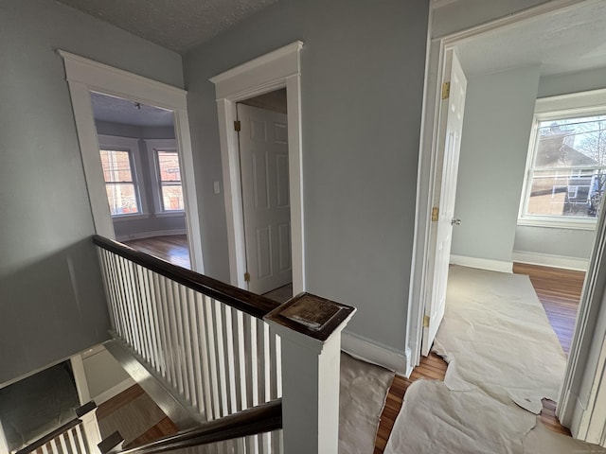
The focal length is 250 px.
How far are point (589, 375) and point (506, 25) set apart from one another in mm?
1717

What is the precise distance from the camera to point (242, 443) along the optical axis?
972mm

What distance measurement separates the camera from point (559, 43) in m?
2.33

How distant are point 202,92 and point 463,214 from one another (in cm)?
365

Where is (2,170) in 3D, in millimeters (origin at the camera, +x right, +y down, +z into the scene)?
(-1984, -372, 1638)

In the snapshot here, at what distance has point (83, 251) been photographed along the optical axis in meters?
2.04

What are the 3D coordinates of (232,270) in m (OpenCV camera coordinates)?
(-0.73, 0.45, 2.56)

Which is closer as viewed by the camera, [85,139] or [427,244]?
[427,244]

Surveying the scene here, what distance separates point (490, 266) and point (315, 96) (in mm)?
3337

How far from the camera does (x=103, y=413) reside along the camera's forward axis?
2.68 metres

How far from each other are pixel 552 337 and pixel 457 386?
1.12m

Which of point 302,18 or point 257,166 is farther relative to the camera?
point 257,166

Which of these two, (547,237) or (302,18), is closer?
(302,18)

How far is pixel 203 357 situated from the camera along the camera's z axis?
1215 mm

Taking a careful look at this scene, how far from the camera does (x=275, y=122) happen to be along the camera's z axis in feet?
9.06

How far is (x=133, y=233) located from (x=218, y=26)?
5098 mm

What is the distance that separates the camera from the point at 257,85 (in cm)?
201

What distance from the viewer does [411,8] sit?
4.34 ft

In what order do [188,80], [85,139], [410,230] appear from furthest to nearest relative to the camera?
[188,80], [85,139], [410,230]

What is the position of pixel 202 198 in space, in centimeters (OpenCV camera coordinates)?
(-109, -31, 269)

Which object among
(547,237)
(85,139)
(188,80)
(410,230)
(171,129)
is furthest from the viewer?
(171,129)

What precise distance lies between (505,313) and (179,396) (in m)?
2.78

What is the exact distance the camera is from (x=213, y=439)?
2.49ft
